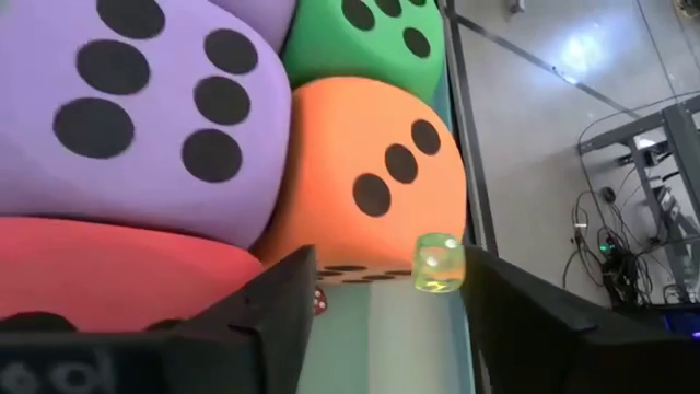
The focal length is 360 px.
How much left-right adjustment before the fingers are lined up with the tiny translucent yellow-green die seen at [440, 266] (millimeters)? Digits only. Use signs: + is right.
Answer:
13
